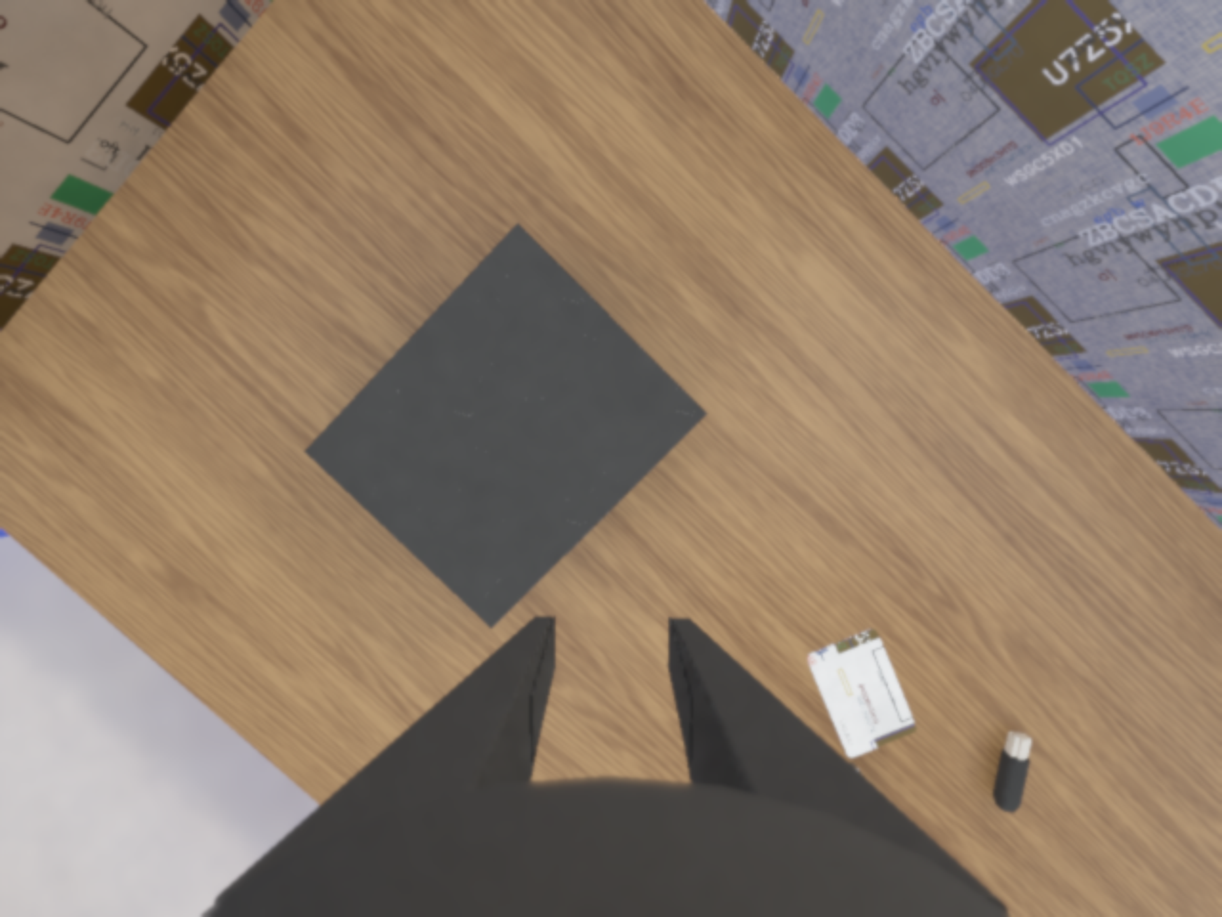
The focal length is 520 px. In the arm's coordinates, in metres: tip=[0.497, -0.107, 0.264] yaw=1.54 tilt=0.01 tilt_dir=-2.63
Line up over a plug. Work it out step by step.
Plug: at (1012, 772)
Going straight down, the gripper lands at: (614, 504)
Error right in the image ~ 0.287 m
Error up in the image ~ -0.201 m
Image right, in the arm's axes = (cos(yaw), sin(yaw)) = (cos(1.54), sin(1.54)) = (0.031, 1.000)
Image up, in the arm's axes = (-sin(yaw), cos(yaw)) = (-1.000, 0.031)
Move = error right * image right + error up * image up = 0.287 * (0.031, 1.000) + (-0.201) * (-1.000, 0.031) = (0.210, 0.281) m
Goal = tip + move = (0.497, -0.107) + (0.210, 0.281) = (0.707, 0.174) m
Distance to move = sqrt(0.210**2 + 0.281**2) = 0.351 m
Lined up before the move (within 0.02 m)? 0.351 >= 0.02, so no
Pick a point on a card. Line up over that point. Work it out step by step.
Card: at (862, 692)
Going straight down, the gripper lands at: (614, 504)
Error right in the image ~ 0.183 m
Error up in the image ~ -0.149 m
Image right, in the arm's axes = (cos(yaw), sin(yaw)) = (cos(1.54), sin(1.54)) = (0.031, 1.000)
Image up, in the arm's axes = (-sin(yaw), cos(yaw)) = (-1.000, 0.031)
Move = error right * image right + error up * image up = 0.183 * (0.031, 1.000) + (-0.149) * (-1.000, 0.031) = (0.155, 0.178) m
Goal = tip + move = (0.497, -0.107) + (0.155, 0.178) = (0.652, 0.071) m
Distance to move = sqrt(0.155**2 + 0.178**2) = 0.236 m
Lined up before the move (within 0.02 m)? 0.236 >= 0.02, so no
